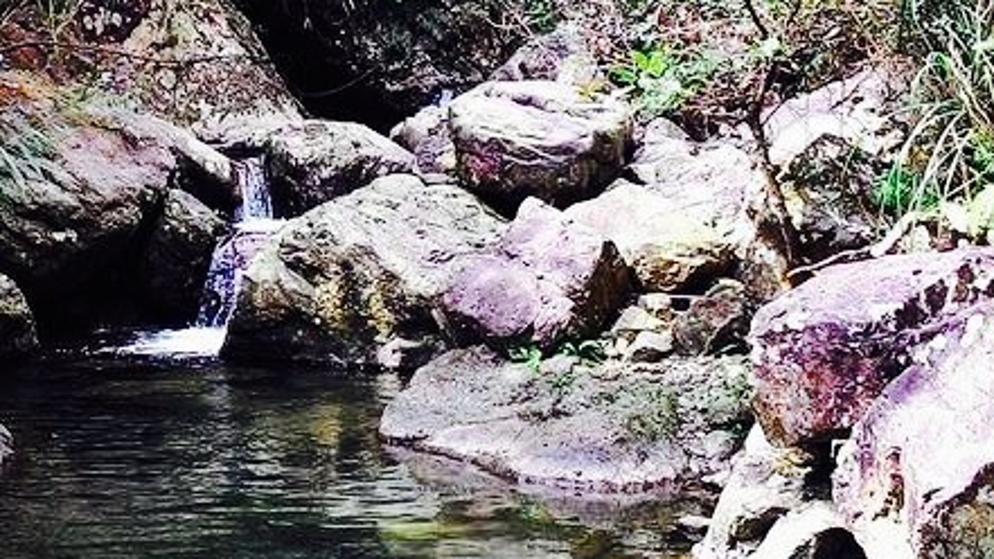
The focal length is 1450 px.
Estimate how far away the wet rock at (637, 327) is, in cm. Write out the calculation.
Endpoints: (606, 334), (673, 334)
Real span ≈ 30.6 cm
Span in the image = 673 - 606 = 67 px
Distance from the camera = focal length · real span / span in the image = 1450 · 30.6 / 67 = 662.2 cm
